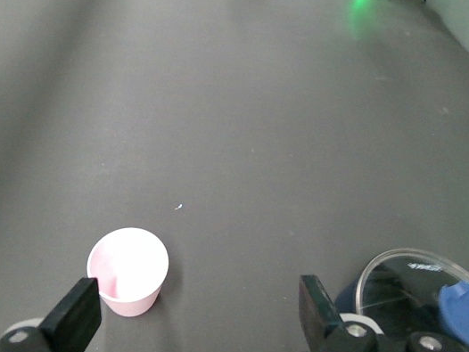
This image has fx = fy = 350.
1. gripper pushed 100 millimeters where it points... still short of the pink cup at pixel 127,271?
Yes.
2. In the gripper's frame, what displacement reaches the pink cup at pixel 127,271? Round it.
Left: 10 centimeters, down: 8 centimeters and forward: 23 centimeters.
